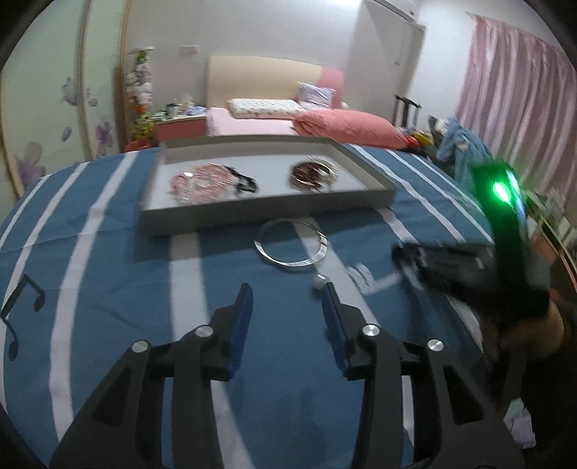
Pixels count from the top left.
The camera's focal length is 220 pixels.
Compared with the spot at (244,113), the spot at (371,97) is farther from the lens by 75.4 cm.
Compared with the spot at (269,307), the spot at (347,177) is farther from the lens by 19.4 cm.
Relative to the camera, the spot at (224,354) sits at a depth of 6.9 cm.
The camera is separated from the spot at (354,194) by 26.1 cm.
